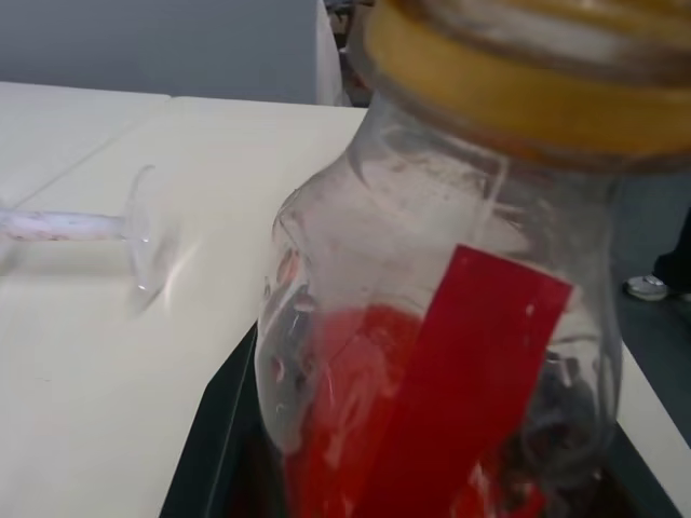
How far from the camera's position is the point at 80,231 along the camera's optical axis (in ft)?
0.709

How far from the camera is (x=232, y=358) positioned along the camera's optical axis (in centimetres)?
7.8

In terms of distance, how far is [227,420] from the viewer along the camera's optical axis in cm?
6.4

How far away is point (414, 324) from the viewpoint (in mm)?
137

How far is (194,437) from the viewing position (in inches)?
2.55

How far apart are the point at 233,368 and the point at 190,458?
0.017 meters

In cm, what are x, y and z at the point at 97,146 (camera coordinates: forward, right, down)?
(40.6, -24.1, -11.1)

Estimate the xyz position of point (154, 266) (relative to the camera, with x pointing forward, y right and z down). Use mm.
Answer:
(248, -112, 3)

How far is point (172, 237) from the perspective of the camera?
273 mm

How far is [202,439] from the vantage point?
0.063m

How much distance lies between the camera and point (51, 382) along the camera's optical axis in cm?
18.5

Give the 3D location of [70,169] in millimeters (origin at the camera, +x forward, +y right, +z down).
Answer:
(362, -239, -79)

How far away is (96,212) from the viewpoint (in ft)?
0.988
